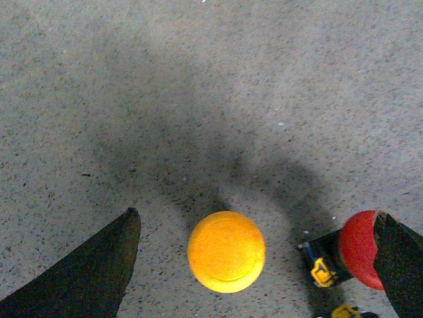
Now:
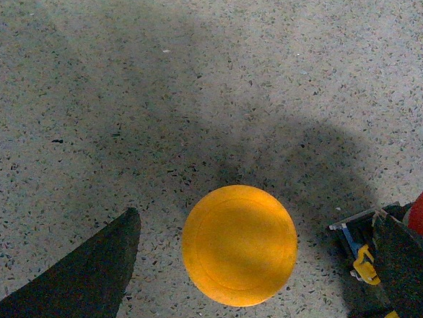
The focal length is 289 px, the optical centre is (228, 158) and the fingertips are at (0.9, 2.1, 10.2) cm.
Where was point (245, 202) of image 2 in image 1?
[231, 222]
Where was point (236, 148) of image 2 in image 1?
[226, 183]
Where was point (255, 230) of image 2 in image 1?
[237, 242]
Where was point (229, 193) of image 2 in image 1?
[220, 216]
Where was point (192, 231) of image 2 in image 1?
[194, 241]
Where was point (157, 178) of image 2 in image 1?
[164, 206]
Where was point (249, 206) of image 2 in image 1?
[234, 224]
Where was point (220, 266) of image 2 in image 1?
[214, 265]
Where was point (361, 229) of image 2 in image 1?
[318, 246]
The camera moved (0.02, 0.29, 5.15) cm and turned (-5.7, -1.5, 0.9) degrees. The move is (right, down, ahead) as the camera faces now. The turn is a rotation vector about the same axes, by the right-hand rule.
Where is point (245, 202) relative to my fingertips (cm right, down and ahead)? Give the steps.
Match in image 1: (231, 222)
Lens distortion: small
Without the rotation = (231, 222) rotated by (5.7, 1.5, -0.9) degrees = (239, 192)
Disparity in y = 192 − 202 = -10 px
Pixels from centre = 192 − 158 = 34 px
Depth = (focal length × move down − pixels from centre × move ahead) / disparity = (289 × 0.29 − 34 × 5.15) / (-10) = (83.81 − 175.1) / (-10) = -91.29 / (-10) = 9.1 cm
Right of the camera = (x − centre x) × depth / focal length = (245 − 228) × 9.1 / 289 = 0.5 cm
Down from the camera = (y − centre y) × depth / focal length = (202 − 158) × 9.1 / 289 = 1.4 cm
From the fingertips = (right, down, depth) − fingertips = (0.5, 1.4, 9.1) − (0.9, 2.1, 10.2) = (-0.4, -0.7, -1.1) cm
Between the fingers? maybe
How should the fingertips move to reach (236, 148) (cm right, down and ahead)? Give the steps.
Match in image 1: (226, 183)
Lens distortion: small
Without the rotation = (226, 183) rotated by (5.7, 1.5, -0.9) degrees = (234, 154)
Disparity in y = 154 − 148 = 6 px, too small to triangulate
Depth by eye ≈ 18.3 cm
Right of the camera = (x − centre x) × depth / focal length = (236 − 228) × 18.3 / 289 = 0.5 cm
Down from the camera = (y − centre y) × depth / focal length = (148 − 158) × 18.3 / 289 = -0.6 cm
From the fingertips = (right, down, depth) − fingertips = (0.5, -0.6, 18.3) − (0.9, 2.1, 10.2) = (-0.4, -2.7, 8.1) cm
Between the fingers? no
